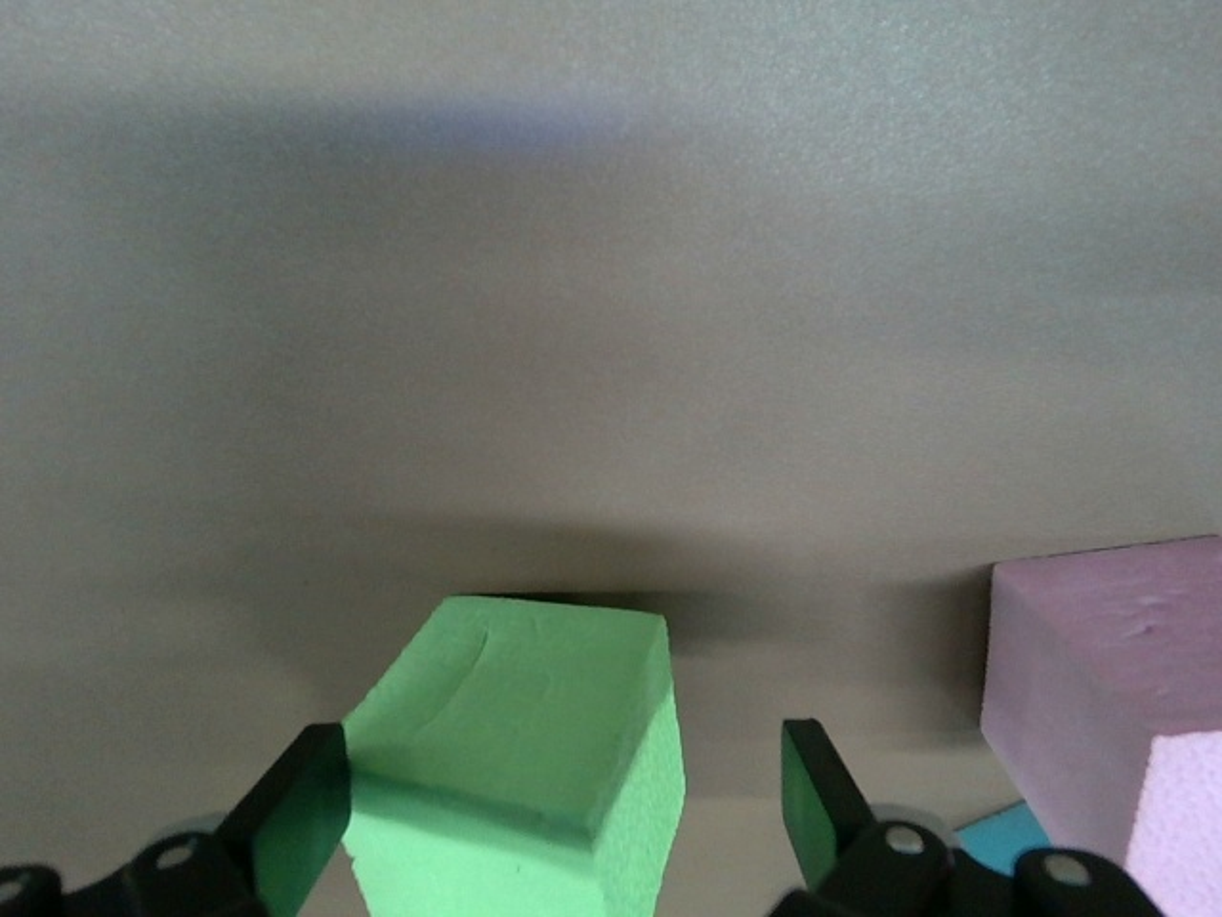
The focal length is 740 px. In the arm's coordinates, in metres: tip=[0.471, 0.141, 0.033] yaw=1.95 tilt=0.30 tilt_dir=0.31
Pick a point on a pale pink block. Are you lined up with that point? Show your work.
Pale pink block: at (1100, 721)
Where the gripper would land: (566, 730)
Gap right in the picture ≈ 0.110 m
Gap up in the picture ≈ 0.011 m
Picture right, in the arm's axes = (cos(yaw), sin(yaw)) = (cos(1.95), sin(1.95)) = (-0.370, 0.929)
Picture up, in the arm's axes = (-sin(yaw), cos(yaw)) = (-0.929, -0.370)
Move = gap right * picture right + gap up * picture up = 0.110 * (-0.370, 0.929) + 0.011 * (-0.929, -0.370) = (-0.051, 0.098) m
New position = tip + move = (0.471, 0.141) + (-0.051, 0.098) = (0.420, 0.239) m
Length of the move = sqrt((-0.051)^2 + 0.098^2) = 0.110 m
Lined up (within 0.02 m)? 0.110 >= 0.02, so no
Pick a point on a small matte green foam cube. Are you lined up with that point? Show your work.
Small matte green foam cube: at (516, 755)
Where the gripper would land: (566, 730)
Gap right in the picture ≈ -0.008 m
Gap up in the picture ≈ 0.012 m, ignoring height (the point only appears below the landing spot because of the viewpoint)
Picture right, in the arm's axes = (cos(yaw), sin(yaw)) = (cos(1.95), sin(1.95)) = (-0.370, 0.929)
Picture up, in the arm's axes = (-sin(yaw), cos(yaw)) = (-0.929, -0.370)
Move = gap right * picture right + gap up * picture up = -0.008 * (-0.370, 0.929) + 0.012 * (-0.929, -0.370) = (-0.008, -0.012) m
New position = tip + move = (0.471, 0.141) + (-0.008, -0.012) = (0.463, 0.129) m
Length of the move = sqrt((-0.008)^2 + (-0.012)^2) = 0.014 m
Lined up (within 0.02 m)? 0.014 < 0.02, so yes
